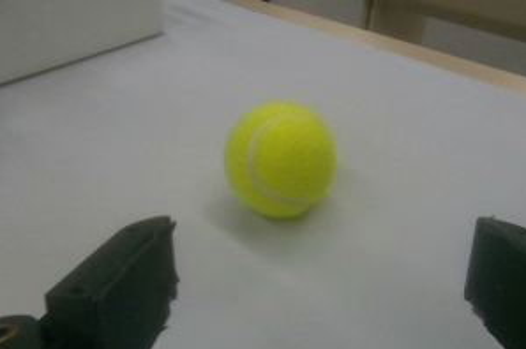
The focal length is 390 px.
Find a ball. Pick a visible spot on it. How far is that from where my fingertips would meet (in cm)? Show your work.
Where the fingertips would meet: at (317, 233), depth ≈ 11.2 cm
Ball: at (279, 159), depth ≈ 20.0 cm
Forward = object depth − fingertip depth = 20.0 − 11.2 = 8.8 cm
Right of the fingertips ≈ -1.3 cm
Down from the fingertips ≈ -3.3 cm
Total distance = √(forward² + right² + down²) = √(8.8² + (-1.3)² + (-3.3)²) = 9.5 cm
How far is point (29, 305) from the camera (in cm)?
19.6
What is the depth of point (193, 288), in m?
0.207
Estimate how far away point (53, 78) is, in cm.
37.1
